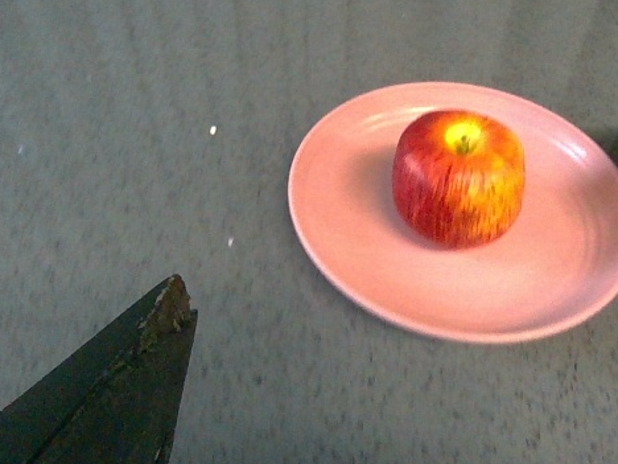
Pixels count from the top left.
**Question:** Check whether the width of the apple is under 4 cm. Return a boolean.
**Answer:** false

**Question:** Estimate the camera's range to the plate at pixel column 527, row 286. I need it in cm. Tell me briefly.
**Answer:** Looks like 28.1 cm.

**Question:** How far does the camera sit from the apple (cm)? Tell me briefly.
**Answer:** Maybe 25.7 cm.

